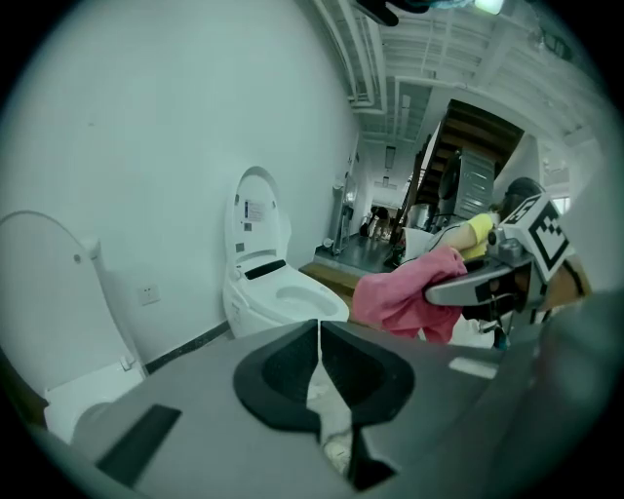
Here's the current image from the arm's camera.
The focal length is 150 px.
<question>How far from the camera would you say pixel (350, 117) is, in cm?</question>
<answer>177.6</answer>
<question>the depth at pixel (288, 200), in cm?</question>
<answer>111.2</answer>
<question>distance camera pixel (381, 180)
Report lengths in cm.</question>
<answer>443.4</answer>
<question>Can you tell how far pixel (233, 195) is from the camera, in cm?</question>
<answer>58.0</answer>
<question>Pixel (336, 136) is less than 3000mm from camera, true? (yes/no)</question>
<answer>yes</answer>
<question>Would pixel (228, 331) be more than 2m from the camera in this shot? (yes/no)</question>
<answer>no</answer>
